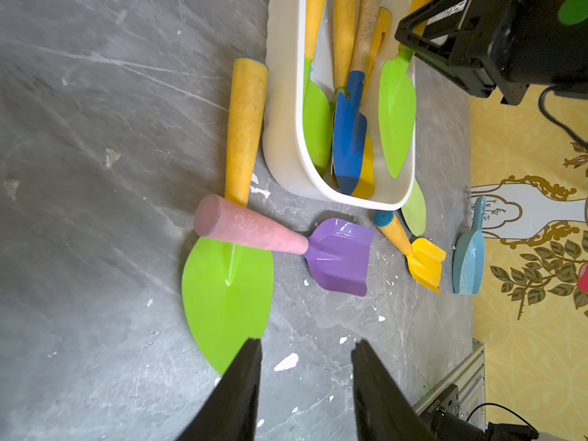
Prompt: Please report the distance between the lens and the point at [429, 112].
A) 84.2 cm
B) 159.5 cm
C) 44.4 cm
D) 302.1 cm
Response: C

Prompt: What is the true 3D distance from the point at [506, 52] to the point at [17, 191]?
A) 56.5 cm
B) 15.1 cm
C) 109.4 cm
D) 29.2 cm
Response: D

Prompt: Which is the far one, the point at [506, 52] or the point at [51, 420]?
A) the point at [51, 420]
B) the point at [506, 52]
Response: B

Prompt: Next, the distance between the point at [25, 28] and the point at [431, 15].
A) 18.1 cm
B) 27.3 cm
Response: B

